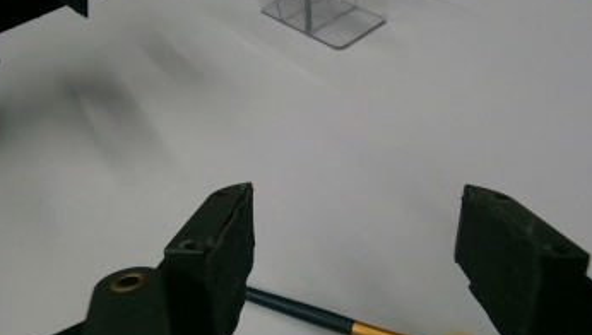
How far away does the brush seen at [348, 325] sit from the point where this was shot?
About 16.6 centimeters.

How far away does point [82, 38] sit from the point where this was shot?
About 44.5 centimeters.

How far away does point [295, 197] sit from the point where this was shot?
About 22.7 centimeters.

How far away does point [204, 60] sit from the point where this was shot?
About 35.7 centimeters.

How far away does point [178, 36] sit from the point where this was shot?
About 39.8 centimeters.

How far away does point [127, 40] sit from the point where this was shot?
About 42.0 centimeters.

